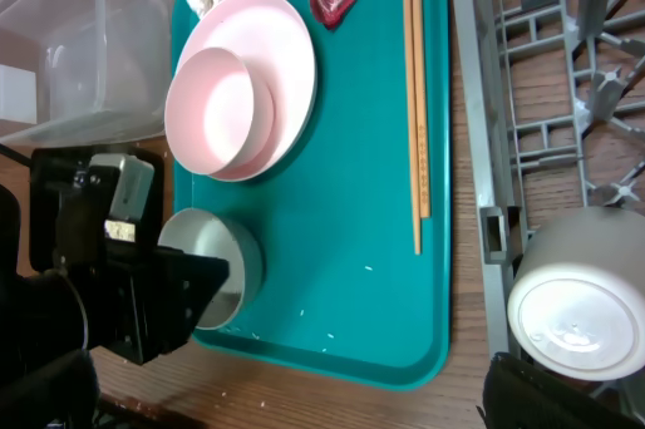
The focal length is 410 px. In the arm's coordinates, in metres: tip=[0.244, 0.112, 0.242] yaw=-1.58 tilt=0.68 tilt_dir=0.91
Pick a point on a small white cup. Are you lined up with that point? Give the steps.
Small white cup: at (587, 295)
Going straight down, the gripper lands at: (472, 262)
Offset right in the picture: about 0.065 m
Offset up in the picture: about 0.003 m
Picture right, in the arm's axes = (cos(yaw), sin(yaw)) = (cos(-1.58), sin(-1.58)) = (-0.009, -1.000)
Picture up, in the arm's axes = (-sin(yaw), cos(yaw)) = (1.000, -0.009)
Move = offset right * picture right + offset up * picture up = 0.065 * (-0.009, -1.000) + 0.003 * (1.000, -0.009) = (0.002, -0.065) m
New position = tip + move = (0.244, 0.112) + (0.002, -0.065) = (0.246, 0.047) m
Distance to move = sqrt(0.002^2 + (-0.065)^2) = 0.065 m
Lined up (within 0.02 m)? 0.065 >= 0.02, so no
